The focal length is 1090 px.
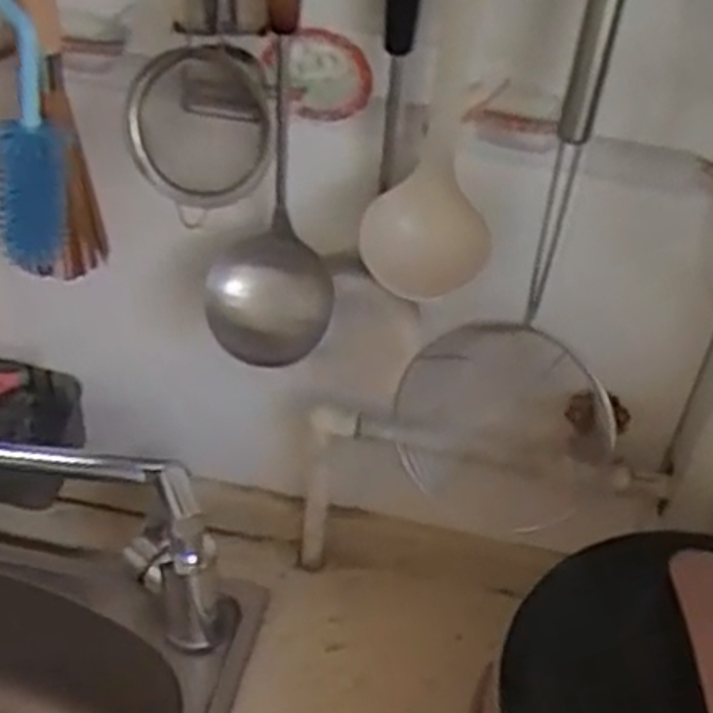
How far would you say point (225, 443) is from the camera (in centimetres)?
94.5

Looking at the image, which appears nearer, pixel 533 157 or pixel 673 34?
pixel 673 34

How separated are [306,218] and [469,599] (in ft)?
1.203

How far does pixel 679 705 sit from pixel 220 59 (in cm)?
54.0

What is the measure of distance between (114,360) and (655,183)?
45.4 centimetres

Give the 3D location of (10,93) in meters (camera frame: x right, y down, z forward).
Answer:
(-0.233, -0.176, 0.750)

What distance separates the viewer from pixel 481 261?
73.1 centimetres

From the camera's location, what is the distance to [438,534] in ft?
3.129

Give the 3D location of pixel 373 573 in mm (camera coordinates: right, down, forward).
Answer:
(15, 193, 951)

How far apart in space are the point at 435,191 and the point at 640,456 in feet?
0.946

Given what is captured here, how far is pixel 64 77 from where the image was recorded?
718mm

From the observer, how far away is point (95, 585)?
3.100 ft

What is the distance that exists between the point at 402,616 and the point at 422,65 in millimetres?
473

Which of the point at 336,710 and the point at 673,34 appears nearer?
the point at 673,34

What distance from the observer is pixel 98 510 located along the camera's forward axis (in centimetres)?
99.6

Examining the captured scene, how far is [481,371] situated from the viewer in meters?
0.801

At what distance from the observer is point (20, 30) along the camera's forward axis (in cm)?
66.8

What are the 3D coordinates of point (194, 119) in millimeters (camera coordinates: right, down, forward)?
(-106, -155, 728)

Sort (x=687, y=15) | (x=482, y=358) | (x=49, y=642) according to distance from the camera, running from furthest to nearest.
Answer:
1. (x=49, y=642)
2. (x=482, y=358)
3. (x=687, y=15)

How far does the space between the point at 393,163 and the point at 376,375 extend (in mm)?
158

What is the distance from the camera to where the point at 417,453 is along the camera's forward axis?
852mm

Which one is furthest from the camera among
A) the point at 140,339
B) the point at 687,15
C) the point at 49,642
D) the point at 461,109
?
the point at 49,642

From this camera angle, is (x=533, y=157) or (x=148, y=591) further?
(x=148, y=591)
